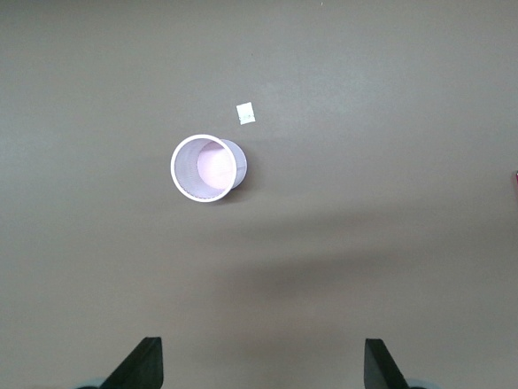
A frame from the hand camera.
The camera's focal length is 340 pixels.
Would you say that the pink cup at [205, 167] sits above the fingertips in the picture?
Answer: yes
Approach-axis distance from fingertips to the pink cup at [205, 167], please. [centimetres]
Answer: 40.1 centimetres
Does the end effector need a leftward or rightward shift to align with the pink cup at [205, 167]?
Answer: left
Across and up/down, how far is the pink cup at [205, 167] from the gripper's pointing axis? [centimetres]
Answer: left by 12.0 centimetres and up by 10.6 centimetres
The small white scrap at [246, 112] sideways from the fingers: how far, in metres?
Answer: left by 0.052 metres
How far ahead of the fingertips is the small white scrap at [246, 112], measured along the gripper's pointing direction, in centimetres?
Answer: 39.2 centimetres
